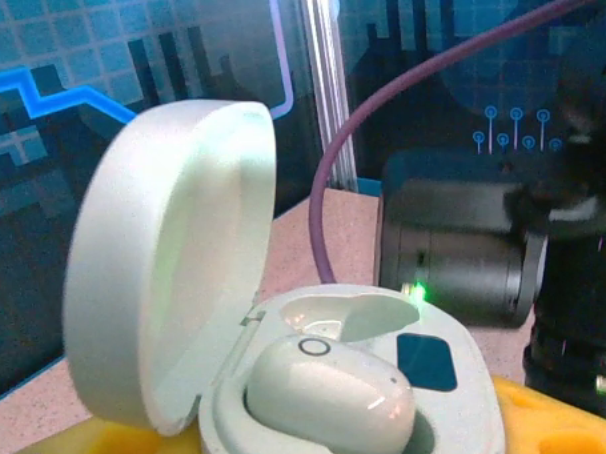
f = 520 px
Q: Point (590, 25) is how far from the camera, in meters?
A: 0.190
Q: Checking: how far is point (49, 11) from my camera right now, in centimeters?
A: 53.9
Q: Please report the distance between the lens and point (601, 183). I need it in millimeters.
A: 173
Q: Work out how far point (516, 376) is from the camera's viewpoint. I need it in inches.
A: 17.6
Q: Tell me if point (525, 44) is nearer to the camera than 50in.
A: yes
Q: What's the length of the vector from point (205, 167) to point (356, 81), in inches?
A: 31.2
